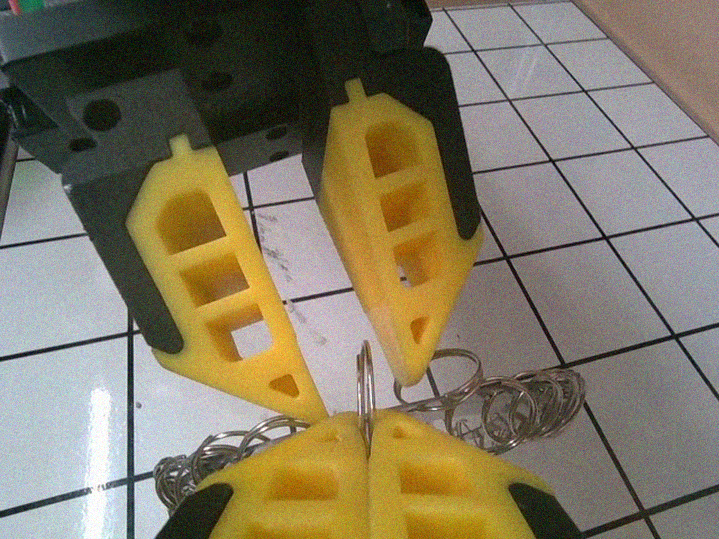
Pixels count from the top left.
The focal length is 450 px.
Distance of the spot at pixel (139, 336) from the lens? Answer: about 31.5 centimeters
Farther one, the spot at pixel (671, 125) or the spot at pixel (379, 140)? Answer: the spot at pixel (671, 125)
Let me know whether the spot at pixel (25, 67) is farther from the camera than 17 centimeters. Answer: no
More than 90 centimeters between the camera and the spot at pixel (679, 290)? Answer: no
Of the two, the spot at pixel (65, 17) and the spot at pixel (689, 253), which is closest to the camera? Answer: the spot at pixel (65, 17)
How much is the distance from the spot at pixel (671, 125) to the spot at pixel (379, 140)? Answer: about 54.4 centimeters
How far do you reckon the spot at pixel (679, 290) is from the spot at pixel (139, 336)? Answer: about 42.9 centimeters
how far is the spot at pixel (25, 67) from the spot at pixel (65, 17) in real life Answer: about 1.2 centimeters
